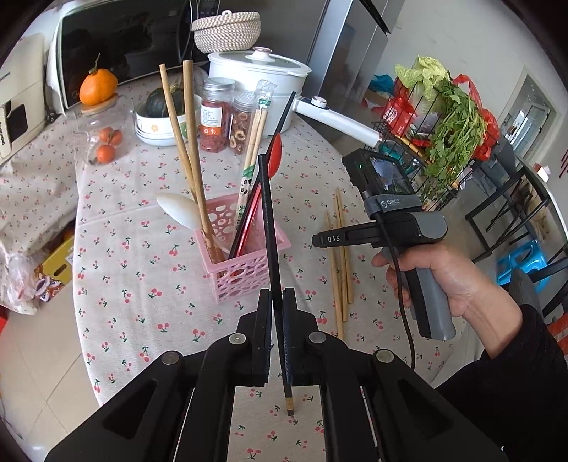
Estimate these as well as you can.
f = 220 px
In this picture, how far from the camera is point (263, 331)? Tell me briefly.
Point (263, 331) sits 8.2 centimeters from the camera.
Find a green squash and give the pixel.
(156, 104)
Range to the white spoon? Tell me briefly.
The white spoon appears at a camera distance of 16.1 centimeters.
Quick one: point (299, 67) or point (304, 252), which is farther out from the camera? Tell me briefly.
Between point (299, 67) and point (304, 252), the one that lies farther from the camera is point (299, 67).
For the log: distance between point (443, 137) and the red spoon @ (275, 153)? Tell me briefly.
As the crow flies, point (443, 137) to the red spoon @ (275, 153) is 36.9 centimeters.
